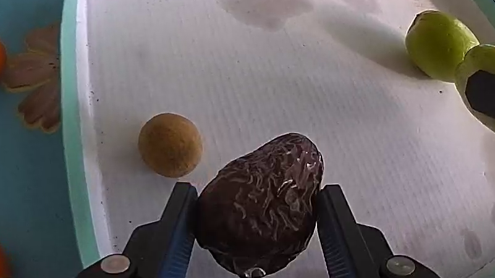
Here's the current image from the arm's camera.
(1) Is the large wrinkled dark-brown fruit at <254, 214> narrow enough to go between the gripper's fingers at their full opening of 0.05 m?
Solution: yep
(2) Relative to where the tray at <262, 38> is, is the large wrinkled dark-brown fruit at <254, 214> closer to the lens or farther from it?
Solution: closer
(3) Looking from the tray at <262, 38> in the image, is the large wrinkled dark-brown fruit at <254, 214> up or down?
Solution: down
